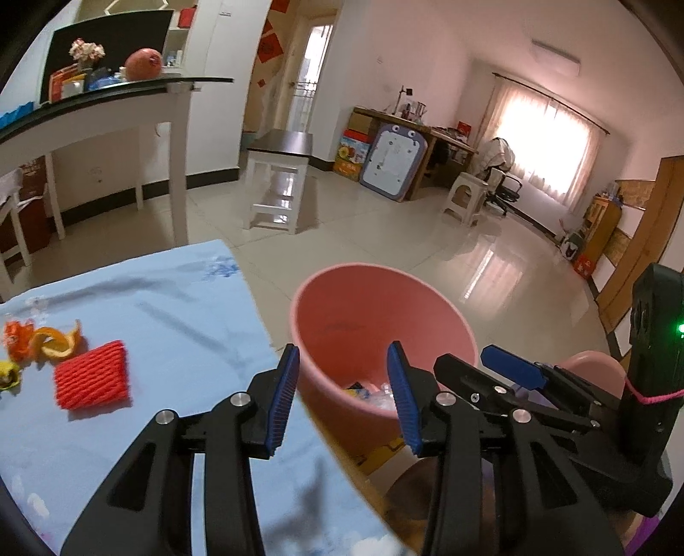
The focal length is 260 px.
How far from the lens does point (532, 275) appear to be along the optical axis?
1.937 meters

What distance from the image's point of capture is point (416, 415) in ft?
0.234

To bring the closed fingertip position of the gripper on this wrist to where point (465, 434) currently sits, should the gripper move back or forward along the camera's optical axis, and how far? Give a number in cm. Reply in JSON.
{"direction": "back", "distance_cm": 7.3}

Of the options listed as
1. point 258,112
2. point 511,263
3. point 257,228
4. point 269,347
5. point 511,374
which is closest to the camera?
point 511,374

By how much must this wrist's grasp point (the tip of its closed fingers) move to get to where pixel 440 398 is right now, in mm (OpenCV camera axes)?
(31, 2, -57)

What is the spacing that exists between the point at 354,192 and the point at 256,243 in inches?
48.51

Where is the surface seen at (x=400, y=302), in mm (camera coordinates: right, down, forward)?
(83, 29, 373)

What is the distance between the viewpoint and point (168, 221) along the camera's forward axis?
1.213m

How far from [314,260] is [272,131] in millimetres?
1011

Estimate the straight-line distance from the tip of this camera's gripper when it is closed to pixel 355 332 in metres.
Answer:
0.283

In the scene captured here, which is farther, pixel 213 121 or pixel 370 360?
pixel 213 121

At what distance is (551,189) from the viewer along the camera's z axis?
133.46 inches

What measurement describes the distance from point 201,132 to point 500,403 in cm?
199.2

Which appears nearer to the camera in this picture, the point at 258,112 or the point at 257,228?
the point at 257,228

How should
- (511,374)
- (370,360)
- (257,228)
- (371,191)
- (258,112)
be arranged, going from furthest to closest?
(258,112)
(371,191)
(257,228)
(370,360)
(511,374)

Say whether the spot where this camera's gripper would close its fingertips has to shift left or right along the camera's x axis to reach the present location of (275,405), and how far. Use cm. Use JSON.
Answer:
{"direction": "left", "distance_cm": 2.2}

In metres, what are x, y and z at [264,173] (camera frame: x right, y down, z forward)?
(-0.669, -0.929, 2.039)

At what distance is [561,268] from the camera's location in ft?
8.072

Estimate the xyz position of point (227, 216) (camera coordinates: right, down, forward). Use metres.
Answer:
(-0.671, -0.383, 1.397)

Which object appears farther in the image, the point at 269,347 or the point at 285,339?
the point at 285,339

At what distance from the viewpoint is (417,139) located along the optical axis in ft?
6.633

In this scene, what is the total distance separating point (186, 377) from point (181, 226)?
22.66 inches

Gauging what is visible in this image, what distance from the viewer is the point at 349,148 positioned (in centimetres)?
239.0

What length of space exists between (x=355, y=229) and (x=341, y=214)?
204 mm

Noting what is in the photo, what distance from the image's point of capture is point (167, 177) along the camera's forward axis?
4.536 feet

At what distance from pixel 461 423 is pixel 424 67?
395.7 cm

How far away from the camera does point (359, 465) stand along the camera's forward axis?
0.342m
